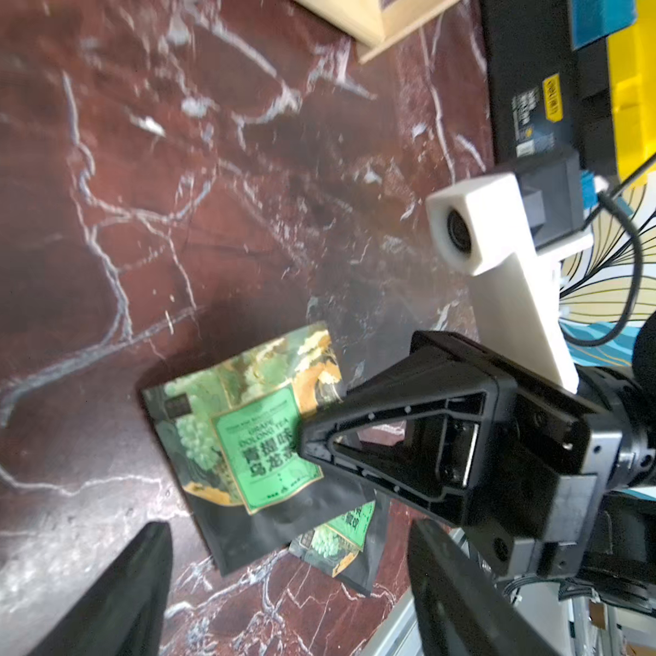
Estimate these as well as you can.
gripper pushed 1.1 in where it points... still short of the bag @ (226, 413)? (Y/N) Y
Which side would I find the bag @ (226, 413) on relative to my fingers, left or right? left
